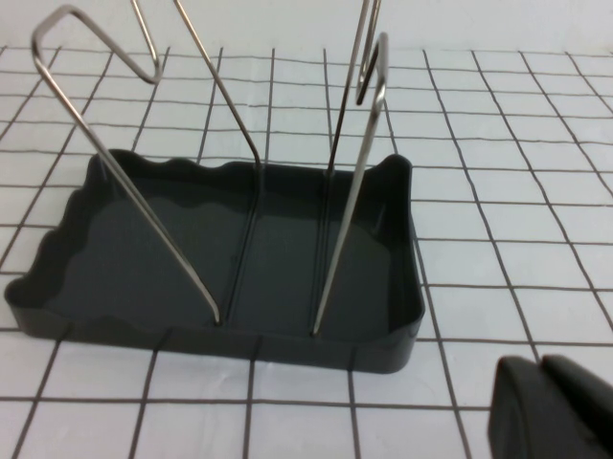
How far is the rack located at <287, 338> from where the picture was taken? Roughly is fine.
28 cm
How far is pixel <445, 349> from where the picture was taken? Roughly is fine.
31 cm
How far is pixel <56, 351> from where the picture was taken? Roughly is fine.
29 cm
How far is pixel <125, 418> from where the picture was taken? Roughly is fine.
27 cm
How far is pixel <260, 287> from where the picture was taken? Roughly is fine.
33 cm
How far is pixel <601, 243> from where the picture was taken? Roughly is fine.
38 cm
